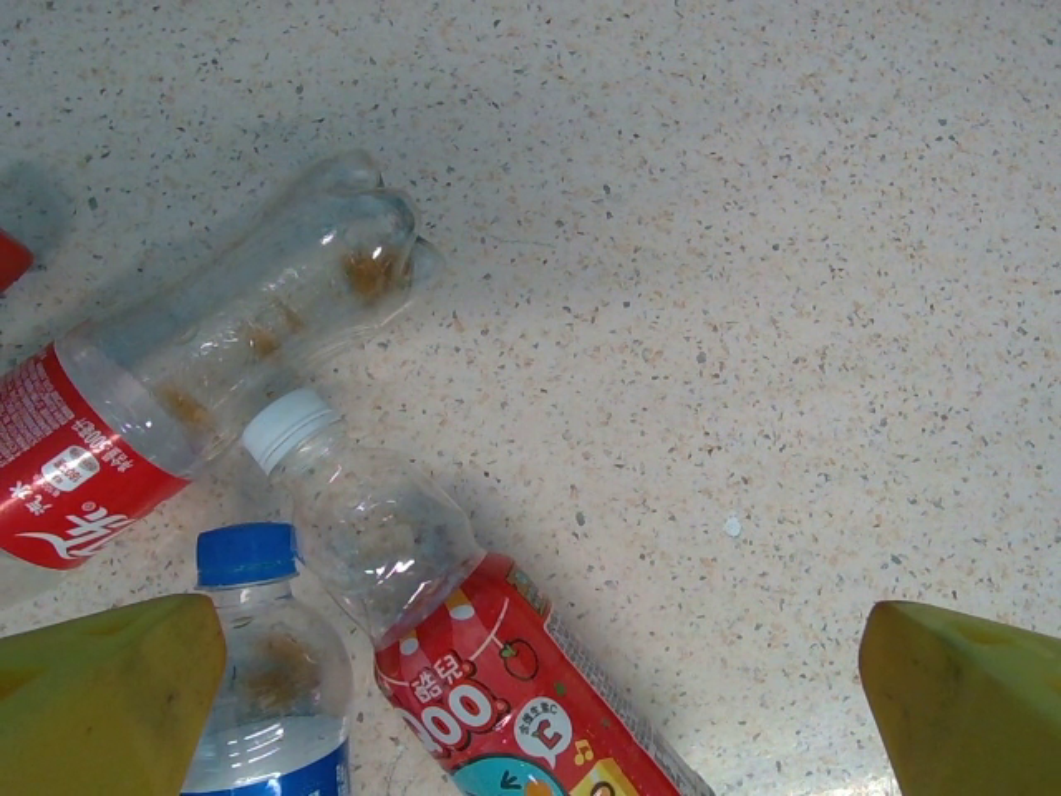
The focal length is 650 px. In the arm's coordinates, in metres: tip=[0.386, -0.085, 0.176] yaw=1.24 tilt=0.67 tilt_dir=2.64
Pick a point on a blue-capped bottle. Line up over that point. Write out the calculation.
Blue-capped bottle: pixel (267, 665)
Going straight down, the gripper lands at: (492, 570)
Offset right in the image ≈ -0.068 m
Offset up in the image ≈ -0.029 m
Image right, in the arm's axes = (cos(yaw), sin(yaw)) = (cos(1.24), sin(1.24)) = (0.325, 0.946)
Image up, in the arm's axes = (-sin(yaw), cos(yaw)) = (-0.946, 0.325)
Move = offset right × image right + offset up × image up = -0.068 × (0.325, 0.946) + (-0.029) × (-0.946, 0.325) = (0.005, -0.074) m
Goal = tip + move = (0.386, -0.085) + (0.005, -0.074) = (0.391, -0.159) m
Distance to move = √(0.005² + (-0.074)²) = 0.074 m
Lined up to begin with (within 0.02 m)? 0.074 ≥ 0.02, so no
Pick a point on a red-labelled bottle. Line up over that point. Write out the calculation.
Red-labelled bottle: pixel (218, 382)
Going straight down, the gripper lands at: (492, 570)
Offset right in the image ≈ -0.090 m
Offset up in the image ≈ 0.060 m
Image right, in the arm's axes = (cos(yaw), sin(yaw)) = (cos(1.24), sin(1.24)) = (0.325, 0.946)
Image up, in the arm's axes = (-sin(yaw), cos(yaw)) = (-0.946, 0.325)
Move = offset right × image right + offset up × image up = -0.090 × (0.325, 0.946) + 0.060 × (-0.946, 0.325) = (-0.086, -0.066) m
Goal = tip + move = (0.386, -0.085) + (-0.086, -0.066) = (0.300, -0.151) m
Distance to move = √((-0.086)² + (-0.066)²) = 0.108 m
Lined up to begin with (within 0.02 m)? 0.108 ≥ 0.02, so no
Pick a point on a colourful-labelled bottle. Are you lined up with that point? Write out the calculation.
Colourful-labelled bottle: pixel (499, 665)
Going straight down, the gripper lands at: (492, 570)
Offset right in the image ≈ 0.001 m
Offset up in the image ≈ -0.026 m
Image right, in the arm's axes = (cos(yaw), sin(yaw)) = (cos(1.24), sin(1.24)) = (0.325, 0.946)
Image up, in the arm's axes = (-sin(yaw), cos(yaw)) = (-0.946, 0.325)
Move = offset right × image right + offset up × image up = 0.001 × (0.325, 0.946) + (-0.026) × (-0.946, 0.325) = (0.025, -0.008) m
Goal = tip + move = (0.386, -0.085) + (0.025, -0.008) = (0.411, -0.093) m
Distance to move = √(0.025² + (-0.008)²) = 0.026 m
Lined up (within 0.02 m)? 0.026 ≥ 0.02, so no
